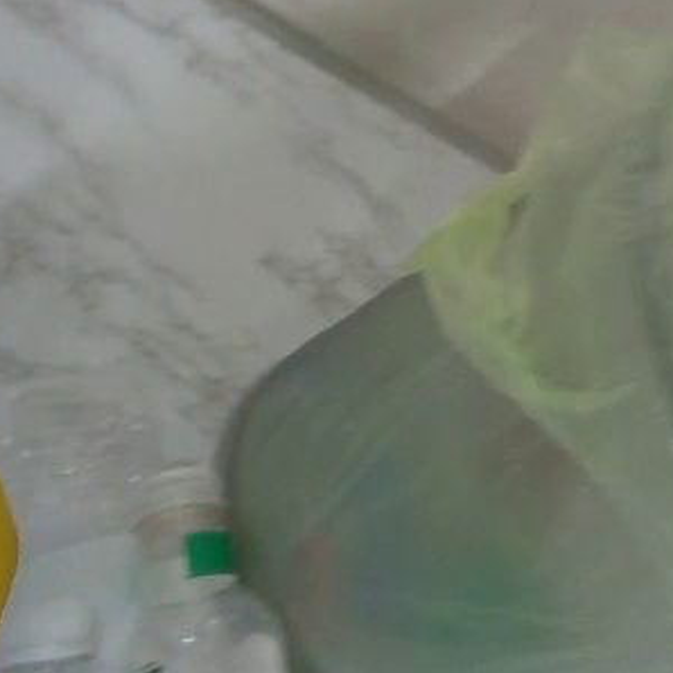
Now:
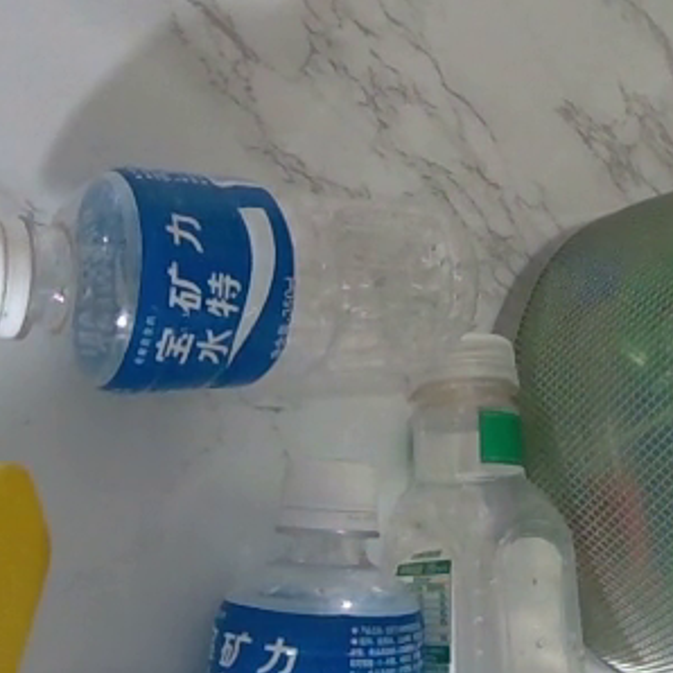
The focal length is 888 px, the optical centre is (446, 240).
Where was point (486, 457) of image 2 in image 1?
[193, 572]
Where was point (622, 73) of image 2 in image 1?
[320, 218]
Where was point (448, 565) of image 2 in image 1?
[159, 672]
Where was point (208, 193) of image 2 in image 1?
out of view
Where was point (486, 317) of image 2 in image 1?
[206, 450]
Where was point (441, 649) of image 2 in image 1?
out of view
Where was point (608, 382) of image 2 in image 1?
[290, 489]
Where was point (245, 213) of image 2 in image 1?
out of view
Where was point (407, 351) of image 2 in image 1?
[131, 495]
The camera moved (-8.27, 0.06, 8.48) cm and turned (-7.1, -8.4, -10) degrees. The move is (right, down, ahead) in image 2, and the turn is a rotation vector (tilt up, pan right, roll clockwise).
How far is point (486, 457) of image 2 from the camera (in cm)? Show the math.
Match in image 1: (193, 572)
Lens distortion: small
Without the rotation = (193, 572) rotated by (7.1, 8.4, 10) degrees = (294, 409)
Disparity in x = 294 − 486 = -192 px
Pixels from centre = 294 − 446 = -152 px
Depth = (focal length × move right − pixels from centre × move ahead) / disparity = (888 × (-8.27) − (-152) × 8.48) / (-192) = (-7343.76 − (-1288.96)) / (-192) = -6054.8 / (-192) = 31.5 cm
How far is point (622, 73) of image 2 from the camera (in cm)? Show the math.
Match in image 1: (320, 218)
Lens distortion: small
Without the rotation = (320, 218) rotated by (7.1, 8.4, 10) degrees = (465, 98)
Disparity in x = 465 − 622 = -157 px
Pixels from centre = 465 − 446 = 19 px
Depth = (focal length × move right − pixels from centre × move ahead) / disparity = (888 × (-8.27) − 19 × 8.48) / (-157) = (-7343.76 − 161.12) / (-157) = -7504.88 / (-157) = 47.8 cm
